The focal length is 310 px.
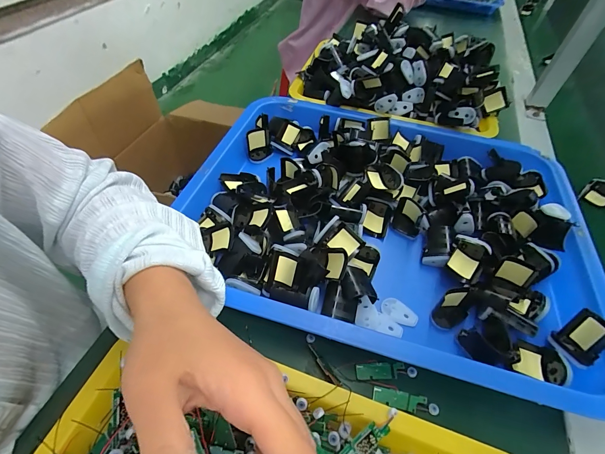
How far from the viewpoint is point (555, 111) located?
1.265 m

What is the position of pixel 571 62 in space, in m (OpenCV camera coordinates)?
(0.438, -0.269, 0.502)

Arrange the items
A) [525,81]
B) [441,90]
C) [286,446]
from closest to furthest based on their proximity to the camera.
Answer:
[286,446], [441,90], [525,81]

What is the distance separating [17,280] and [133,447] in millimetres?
154

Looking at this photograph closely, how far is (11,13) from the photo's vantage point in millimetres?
1199

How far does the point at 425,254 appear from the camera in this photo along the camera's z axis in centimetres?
33.7

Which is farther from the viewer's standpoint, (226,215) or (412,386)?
(226,215)

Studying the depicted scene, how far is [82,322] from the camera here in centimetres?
29.1

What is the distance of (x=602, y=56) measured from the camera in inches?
37.95

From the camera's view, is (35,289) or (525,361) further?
(525,361)

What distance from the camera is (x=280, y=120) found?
1.523ft

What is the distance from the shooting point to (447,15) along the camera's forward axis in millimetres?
895

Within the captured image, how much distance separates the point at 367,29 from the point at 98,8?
1580 mm

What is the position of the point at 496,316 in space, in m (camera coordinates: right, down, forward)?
(0.175, 0.081, 0.279)

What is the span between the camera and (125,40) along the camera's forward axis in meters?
1.563

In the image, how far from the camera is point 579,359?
26.2 centimetres

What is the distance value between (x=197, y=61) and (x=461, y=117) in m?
2.357

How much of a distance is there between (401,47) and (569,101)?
114.0 cm

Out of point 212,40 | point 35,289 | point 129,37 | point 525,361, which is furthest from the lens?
point 212,40

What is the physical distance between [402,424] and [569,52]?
60.3 centimetres

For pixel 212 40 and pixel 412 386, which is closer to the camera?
pixel 412 386

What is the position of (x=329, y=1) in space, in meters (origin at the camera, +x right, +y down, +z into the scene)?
(0.083, -0.686, 0.936)

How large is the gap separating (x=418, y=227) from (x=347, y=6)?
33.02 inches
